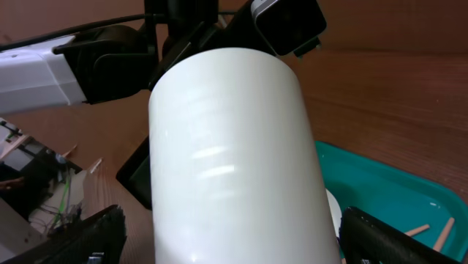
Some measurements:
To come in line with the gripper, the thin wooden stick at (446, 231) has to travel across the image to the left.
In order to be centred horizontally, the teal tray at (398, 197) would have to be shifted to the left.
